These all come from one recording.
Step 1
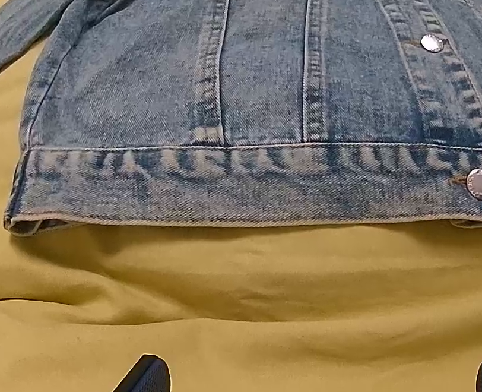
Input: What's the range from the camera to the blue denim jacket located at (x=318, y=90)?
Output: Depth: 18.7 cm.
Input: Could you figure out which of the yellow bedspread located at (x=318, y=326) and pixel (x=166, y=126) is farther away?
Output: Pixel (x=166, y=126) is farther.
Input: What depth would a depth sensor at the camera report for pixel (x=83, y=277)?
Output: Around 17.0 cm.
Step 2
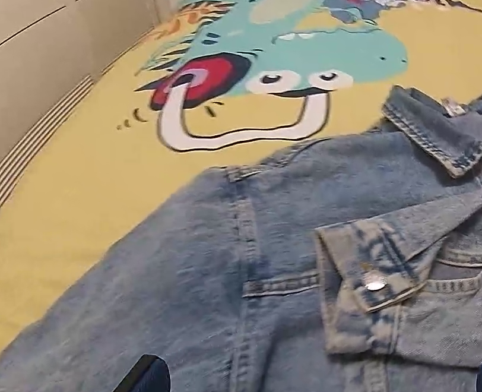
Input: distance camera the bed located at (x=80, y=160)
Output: Roughly 51.9 cm.
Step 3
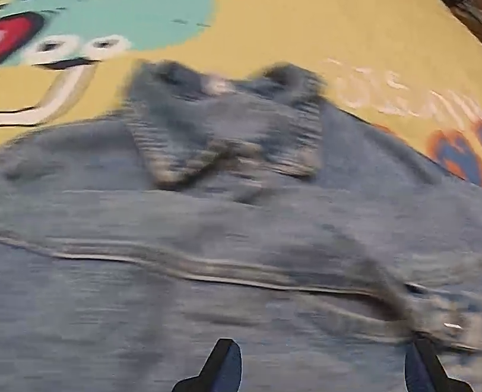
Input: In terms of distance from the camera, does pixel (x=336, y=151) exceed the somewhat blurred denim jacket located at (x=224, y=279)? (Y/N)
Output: Y
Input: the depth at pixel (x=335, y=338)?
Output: Roughly 19.7 cm.
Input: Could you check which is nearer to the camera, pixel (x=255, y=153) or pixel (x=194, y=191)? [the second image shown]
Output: Going with pixel (x=194, y=191).
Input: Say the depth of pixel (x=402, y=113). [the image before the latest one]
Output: Its depth is about 34.0 cm.
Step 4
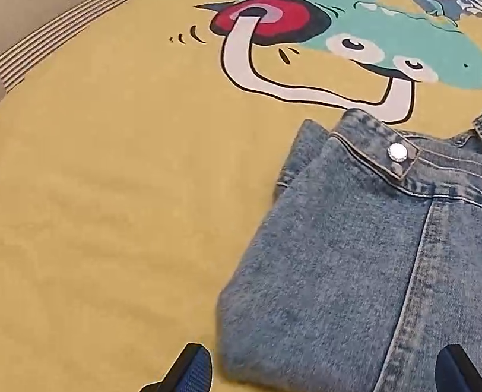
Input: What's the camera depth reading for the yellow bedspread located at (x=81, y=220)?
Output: 27.2 cm or so.
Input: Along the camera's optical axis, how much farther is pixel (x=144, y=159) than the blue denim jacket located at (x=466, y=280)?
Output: About 12.2 cm.
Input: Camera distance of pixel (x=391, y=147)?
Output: Around 26.1 cm.
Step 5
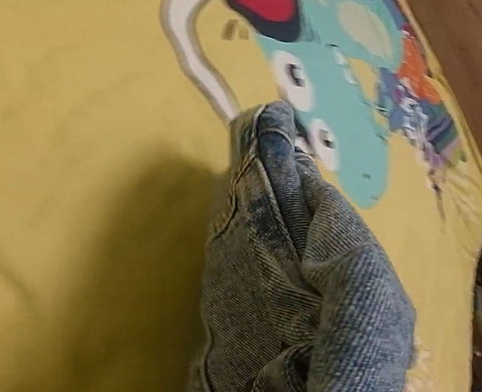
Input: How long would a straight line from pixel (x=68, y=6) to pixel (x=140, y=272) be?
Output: 19.6 cm or so.
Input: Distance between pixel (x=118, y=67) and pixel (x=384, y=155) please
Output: They're about 52.0 cm apart.
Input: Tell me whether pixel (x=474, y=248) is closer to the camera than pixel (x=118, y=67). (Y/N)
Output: N
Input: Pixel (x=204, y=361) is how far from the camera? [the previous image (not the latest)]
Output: Roughly 10.6 cm.
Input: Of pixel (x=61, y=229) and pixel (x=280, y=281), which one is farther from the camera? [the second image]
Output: Pixel (x=61, y=229), it's more distant.
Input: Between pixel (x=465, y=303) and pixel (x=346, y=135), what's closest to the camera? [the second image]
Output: Pixel (x=465, y=303).
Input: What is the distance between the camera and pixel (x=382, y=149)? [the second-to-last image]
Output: 26.3 cm from the camera.
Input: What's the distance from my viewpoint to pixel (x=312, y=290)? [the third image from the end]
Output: Roughly 21.4 cm.
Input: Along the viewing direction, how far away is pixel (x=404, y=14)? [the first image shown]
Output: Estimated at 22.5 cm.
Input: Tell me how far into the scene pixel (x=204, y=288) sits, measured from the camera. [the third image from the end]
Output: It's 21.1 cm away.
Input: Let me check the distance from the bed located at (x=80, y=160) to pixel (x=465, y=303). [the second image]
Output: That's roughly 52.1 cm.
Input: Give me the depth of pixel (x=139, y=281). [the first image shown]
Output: About 17.2 cm from the camera.
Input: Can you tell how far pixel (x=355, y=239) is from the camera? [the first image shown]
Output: About 16.6 cm.
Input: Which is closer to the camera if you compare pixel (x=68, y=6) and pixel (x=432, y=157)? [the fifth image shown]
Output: Should be pixel (x=68, y=6).
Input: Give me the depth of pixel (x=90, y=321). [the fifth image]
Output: 17.2 cm, roughly.
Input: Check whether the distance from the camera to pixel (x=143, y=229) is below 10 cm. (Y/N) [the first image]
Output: N
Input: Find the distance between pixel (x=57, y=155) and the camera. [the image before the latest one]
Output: Pixel (x=57, y=155) sits about 33.0 cm away.
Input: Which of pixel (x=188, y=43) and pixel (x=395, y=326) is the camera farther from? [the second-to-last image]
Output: Probably pixel (x=188, y=43).
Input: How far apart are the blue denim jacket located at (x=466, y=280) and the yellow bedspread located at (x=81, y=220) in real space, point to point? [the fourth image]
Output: That's roughly 28.1 cm.
